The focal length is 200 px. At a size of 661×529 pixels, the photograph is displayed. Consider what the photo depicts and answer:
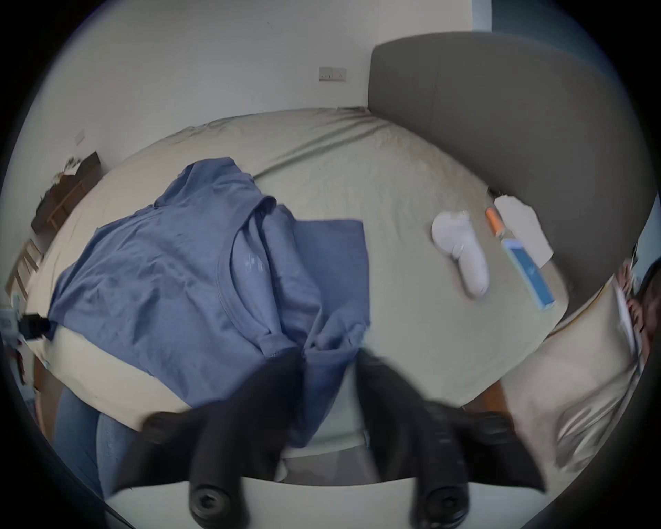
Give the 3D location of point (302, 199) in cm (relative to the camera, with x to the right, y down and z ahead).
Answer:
(-4.7, -10.8, 30.9)

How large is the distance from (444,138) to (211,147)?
0.818 meters

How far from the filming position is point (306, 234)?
0.250m

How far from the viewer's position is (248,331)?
0.155 metres

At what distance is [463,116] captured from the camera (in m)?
0.389

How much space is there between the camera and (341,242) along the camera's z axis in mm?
246

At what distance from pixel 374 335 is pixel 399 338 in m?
0.026

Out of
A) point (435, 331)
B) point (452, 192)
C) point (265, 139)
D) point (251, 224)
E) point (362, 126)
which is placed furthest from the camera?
point (362, 126)

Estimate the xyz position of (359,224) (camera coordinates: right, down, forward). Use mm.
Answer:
(40, -57, 270)

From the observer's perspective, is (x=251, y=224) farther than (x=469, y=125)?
No

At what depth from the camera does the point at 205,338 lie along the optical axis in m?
0.155

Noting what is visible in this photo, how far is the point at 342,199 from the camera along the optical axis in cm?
31.0

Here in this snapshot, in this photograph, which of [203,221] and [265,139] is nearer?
[203,221]

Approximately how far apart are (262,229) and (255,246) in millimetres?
27

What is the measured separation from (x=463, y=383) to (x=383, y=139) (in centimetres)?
69.3

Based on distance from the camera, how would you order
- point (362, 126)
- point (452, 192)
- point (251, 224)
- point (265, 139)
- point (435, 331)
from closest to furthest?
point (435, 331), point (251, 224), point (452, 192), point (265, 139), point (362, 126)

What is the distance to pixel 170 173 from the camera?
1.352 ft

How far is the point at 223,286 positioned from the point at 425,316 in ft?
0.705

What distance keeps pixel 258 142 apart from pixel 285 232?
19.51 inches

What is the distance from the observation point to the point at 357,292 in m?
0.205

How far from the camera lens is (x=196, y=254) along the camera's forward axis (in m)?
0.213

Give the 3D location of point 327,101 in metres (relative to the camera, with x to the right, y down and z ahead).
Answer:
(-0.019, -1.101, 1.022)

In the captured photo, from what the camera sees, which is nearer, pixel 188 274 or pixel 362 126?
pixel 188 274
